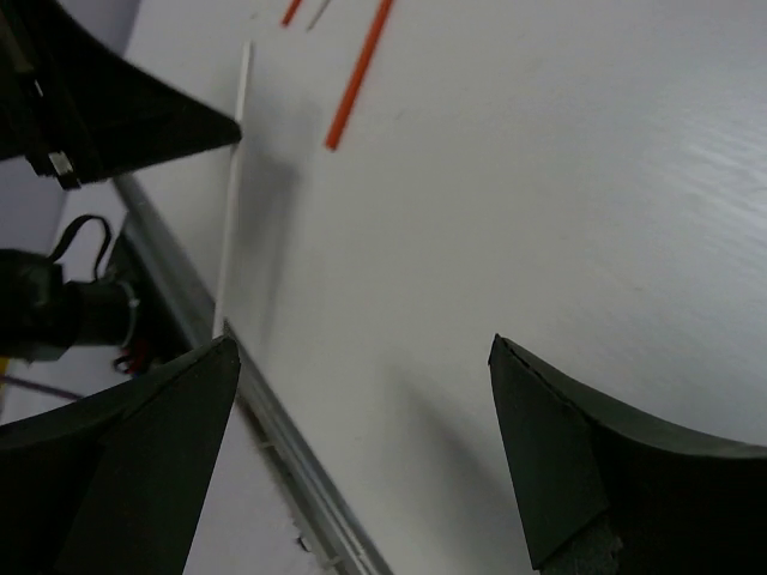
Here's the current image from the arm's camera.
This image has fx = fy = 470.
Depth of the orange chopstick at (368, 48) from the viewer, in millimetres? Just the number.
292
